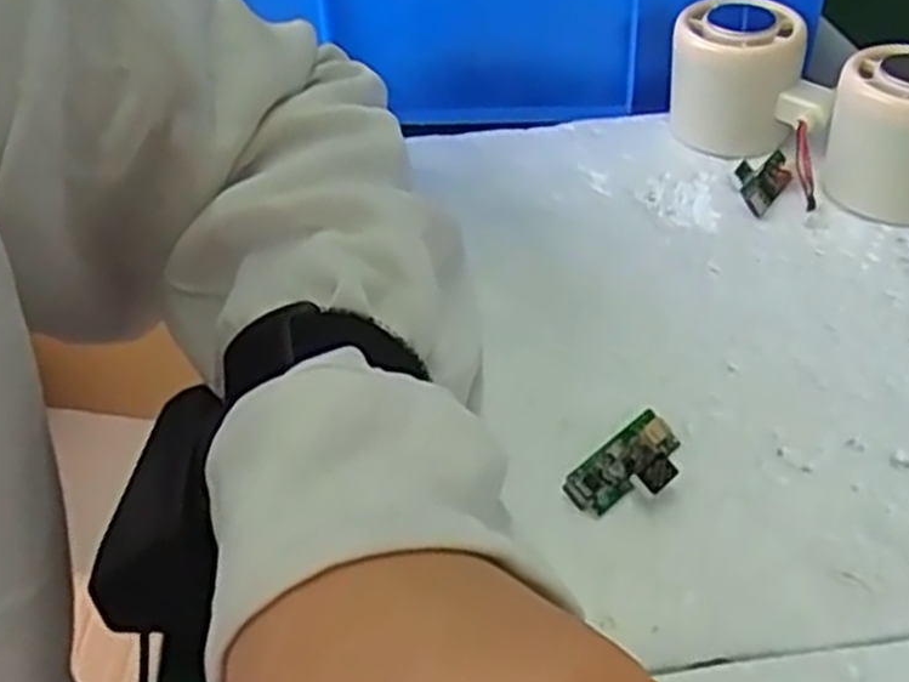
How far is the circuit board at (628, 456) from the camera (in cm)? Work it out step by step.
Edges: (579, 509), (672, 431)
Actual span ≈ 3.6 cm
Span in pixels = √((672 - 579)² + (509 - 431)²) = 121 px
Focal length ≈ 960 px
Distance from the camera = focal length · actual span / span in pixels = 960 · 3.6 / 121 = 28.6 cm
